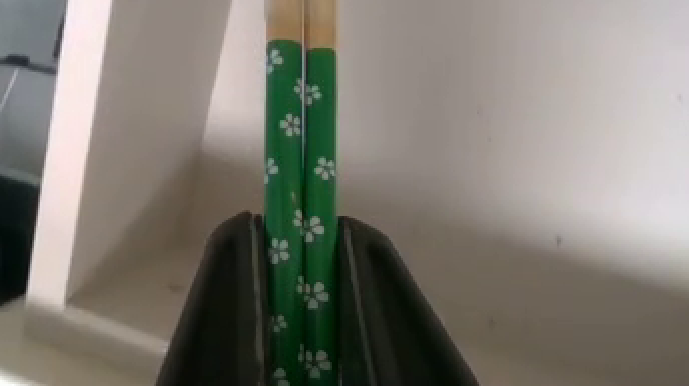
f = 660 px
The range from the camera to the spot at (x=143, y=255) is 341 mm.
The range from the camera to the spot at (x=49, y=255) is 262 mm.
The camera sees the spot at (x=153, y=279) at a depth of 325 mm.
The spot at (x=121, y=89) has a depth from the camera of 276 mm.
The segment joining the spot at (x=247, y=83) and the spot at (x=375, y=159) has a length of 84 mm.
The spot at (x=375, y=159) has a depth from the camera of 378 mm.
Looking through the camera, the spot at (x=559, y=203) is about 369 mm away.
